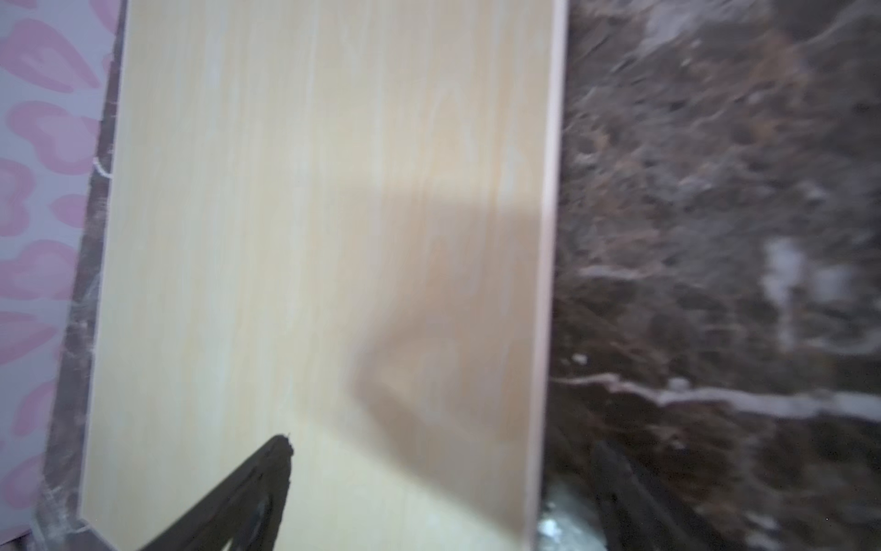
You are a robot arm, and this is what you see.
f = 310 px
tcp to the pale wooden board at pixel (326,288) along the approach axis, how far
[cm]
About 5.6 centimeters.
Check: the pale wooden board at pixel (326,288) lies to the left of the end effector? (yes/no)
Yes.
